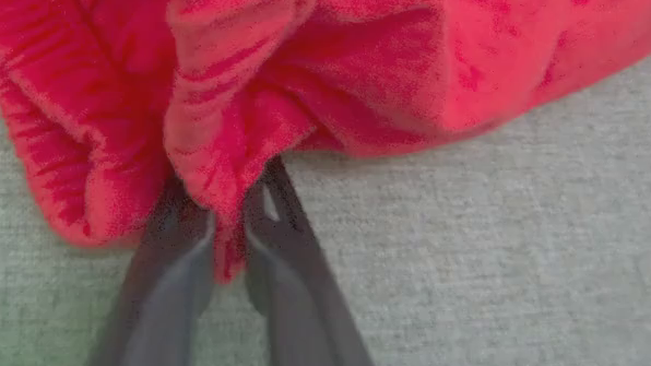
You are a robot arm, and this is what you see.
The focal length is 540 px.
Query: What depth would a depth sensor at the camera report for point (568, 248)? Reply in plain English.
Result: 11.8cm, roughly.
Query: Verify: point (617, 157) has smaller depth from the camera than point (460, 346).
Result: No
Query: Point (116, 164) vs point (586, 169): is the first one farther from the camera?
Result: No
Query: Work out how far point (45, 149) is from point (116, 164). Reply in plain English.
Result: Looks like 1.4cm.
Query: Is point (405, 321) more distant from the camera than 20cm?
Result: No
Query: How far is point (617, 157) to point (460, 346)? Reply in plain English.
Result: 5.8cm or so.
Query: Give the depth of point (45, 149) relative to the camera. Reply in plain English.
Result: Depth: 8.5cm.
